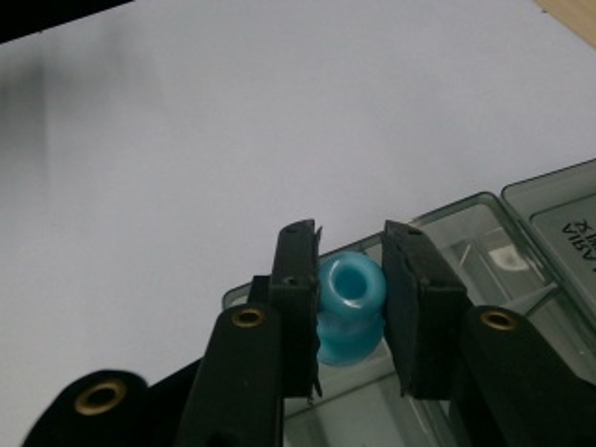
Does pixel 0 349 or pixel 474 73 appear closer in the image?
pixel 0 349

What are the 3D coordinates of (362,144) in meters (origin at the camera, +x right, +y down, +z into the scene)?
(0.041, -0.051, 0.259)

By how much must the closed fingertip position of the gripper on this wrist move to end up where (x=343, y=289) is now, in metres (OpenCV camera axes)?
(-0.001, 0.007, -0.017)

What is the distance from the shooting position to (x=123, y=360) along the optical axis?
211 millimetres

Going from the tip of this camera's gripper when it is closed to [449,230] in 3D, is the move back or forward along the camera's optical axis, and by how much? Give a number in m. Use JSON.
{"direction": "forward", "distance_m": 0.082}

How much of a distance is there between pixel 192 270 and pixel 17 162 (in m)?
0.171

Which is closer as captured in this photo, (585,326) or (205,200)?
(585,326)

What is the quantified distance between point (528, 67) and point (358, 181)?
0.147 meters

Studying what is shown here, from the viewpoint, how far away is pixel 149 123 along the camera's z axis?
0.973 ft

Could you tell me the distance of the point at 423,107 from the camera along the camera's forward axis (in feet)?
0.876

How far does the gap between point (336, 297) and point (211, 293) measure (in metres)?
0.143

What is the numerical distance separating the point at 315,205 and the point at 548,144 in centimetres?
14.5

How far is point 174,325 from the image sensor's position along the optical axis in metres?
0.217

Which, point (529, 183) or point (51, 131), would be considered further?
point (51, 131)

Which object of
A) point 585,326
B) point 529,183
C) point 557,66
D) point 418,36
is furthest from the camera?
point 418,36

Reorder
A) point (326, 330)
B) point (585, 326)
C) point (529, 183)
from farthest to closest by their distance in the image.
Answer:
1. point (529, 183)
2. point (585, 326)
3. point (326, 330)

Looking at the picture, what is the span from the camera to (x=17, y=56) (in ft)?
1.185

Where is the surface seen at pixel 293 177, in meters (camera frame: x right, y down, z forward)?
(-0.003, -0.028, 0.253)

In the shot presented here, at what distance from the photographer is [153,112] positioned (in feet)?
0.991

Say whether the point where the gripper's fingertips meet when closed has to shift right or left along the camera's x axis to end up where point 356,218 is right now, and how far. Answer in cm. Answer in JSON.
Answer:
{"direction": "right", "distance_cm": 2.2}

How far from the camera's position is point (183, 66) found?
32.4cm

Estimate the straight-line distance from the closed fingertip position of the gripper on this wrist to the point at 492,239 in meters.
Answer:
0.119

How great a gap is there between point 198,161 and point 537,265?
206mm

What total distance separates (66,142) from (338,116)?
0.653 feet

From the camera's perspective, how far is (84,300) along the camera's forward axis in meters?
0.232

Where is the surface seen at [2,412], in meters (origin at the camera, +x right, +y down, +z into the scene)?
(-0.150, 0.096, 0.207)

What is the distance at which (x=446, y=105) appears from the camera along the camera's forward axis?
26.5cm
